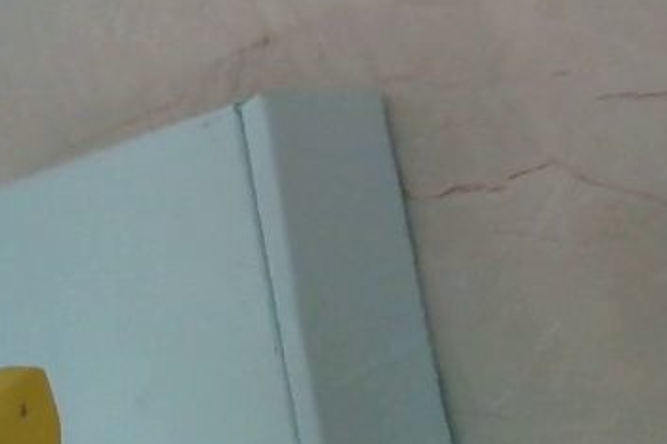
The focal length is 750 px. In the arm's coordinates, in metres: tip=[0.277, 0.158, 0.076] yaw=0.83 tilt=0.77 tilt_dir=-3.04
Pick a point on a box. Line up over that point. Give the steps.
Box: pixel (202, 279)
Where the gripper would land: (576, 305)
Error right in the picture ≈ -0.060 m
Error up in the picture ≈ 0.005 m
Picture right, in the arm's axes = (cos(yaw), sin(yaw)) = (cos(0.83), sin(0.83)) = (0.675, 0.738)
Picture up, in the arm's axes = (-sin(yaw), cos(yaw)) = (-0.738, 0.675)
Move = error right × picture right + error up × picture up = -0.060 × (0.675, 0.738) + 0.005 × (-0.738, 0.675) = (-0.044, -0.041) m
New position = tip + move = (0.277, 0.158) + (-0.044, -0.041) = (0.233, 0.117) m
Length of the move = √((-0.044)² + (-0.041)²) = 0.060 m
Lined up already (within 0.02 m)? 0.060 ≥ 0.02, so no
